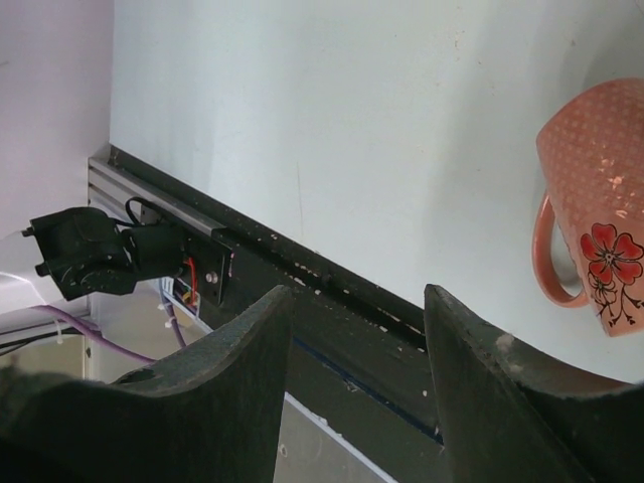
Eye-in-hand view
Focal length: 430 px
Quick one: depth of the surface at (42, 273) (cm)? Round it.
42 centimeters
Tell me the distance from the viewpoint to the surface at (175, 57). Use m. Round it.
0.53 meters
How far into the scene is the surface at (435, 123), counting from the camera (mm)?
298 millimeters
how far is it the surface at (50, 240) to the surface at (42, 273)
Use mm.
35 millimeters
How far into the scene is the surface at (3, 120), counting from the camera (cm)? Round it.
65 centimeters
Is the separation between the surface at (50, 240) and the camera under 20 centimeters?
no
